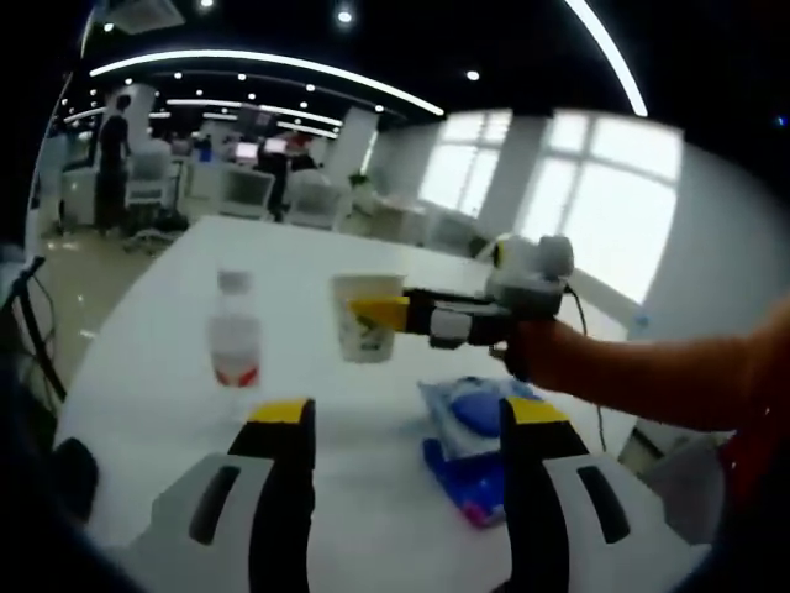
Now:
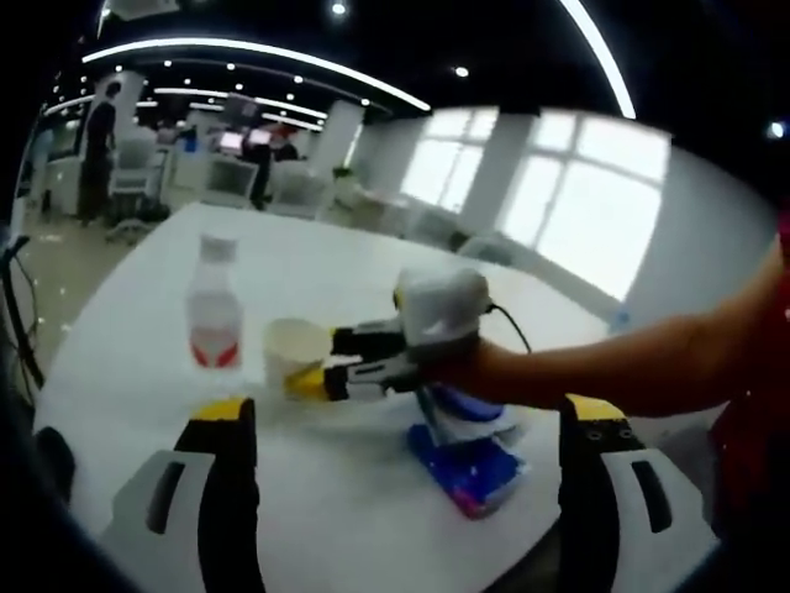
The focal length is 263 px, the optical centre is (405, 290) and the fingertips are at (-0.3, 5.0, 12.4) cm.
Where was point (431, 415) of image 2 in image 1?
[443, 430]
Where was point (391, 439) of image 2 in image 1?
[407, 452]
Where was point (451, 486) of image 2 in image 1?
[460, 498]
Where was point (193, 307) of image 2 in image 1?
[214, 332]
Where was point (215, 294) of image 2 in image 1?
[233, 318]
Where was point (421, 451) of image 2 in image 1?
[433, 465]
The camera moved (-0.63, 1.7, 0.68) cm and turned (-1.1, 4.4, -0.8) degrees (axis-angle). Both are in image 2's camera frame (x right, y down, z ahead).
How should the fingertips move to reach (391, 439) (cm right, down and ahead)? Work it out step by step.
In image 1: (407, 452)
Lens distortion: too large to triangulate
Depth by eye ~ 25.9 cm
Right of the camera ~ -1.5 cm
Down from the camera ~ 16.6 cm
Offset = (right, down, depth) - fingertips = (-1.5, 16.6, 25.9) - (-0.3, 5.0, 12.4) = (-1.2, 11.6, 13.5) cm
Between the fingers? no
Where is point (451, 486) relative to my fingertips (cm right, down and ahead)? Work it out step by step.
In image 1: (460, 498)
Lens distortion: too large to triangulate
Depth by eye ~ 20.6 cm
Right of the camera ~ 4.6 cm
Down from the camera ~ 19.6 cm
Offset = (right, down, depth) - fingertips = (4.6, 19.6, 20.6) - (-0.3, 5.0, 12.4) = (4.9, 14.6, 8.2) cm
Between the fingers? no
